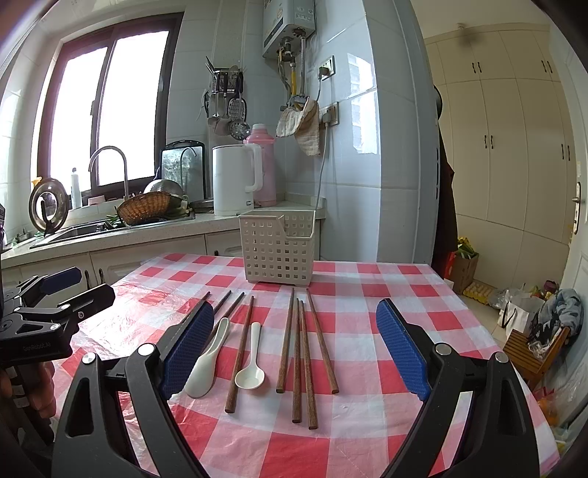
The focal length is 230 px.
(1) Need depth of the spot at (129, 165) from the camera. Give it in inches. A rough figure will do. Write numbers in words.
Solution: Forty-two inches
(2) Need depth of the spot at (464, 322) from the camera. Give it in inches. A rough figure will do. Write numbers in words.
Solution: Twelve inches
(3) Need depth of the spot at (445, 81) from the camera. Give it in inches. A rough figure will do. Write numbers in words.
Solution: Sixty-one inches
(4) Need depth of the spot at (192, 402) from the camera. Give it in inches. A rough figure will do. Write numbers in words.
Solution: Seven inches
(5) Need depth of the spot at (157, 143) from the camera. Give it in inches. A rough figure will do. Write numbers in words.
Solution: Forty-two inches
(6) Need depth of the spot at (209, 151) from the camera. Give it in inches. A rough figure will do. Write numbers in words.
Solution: Forty inches
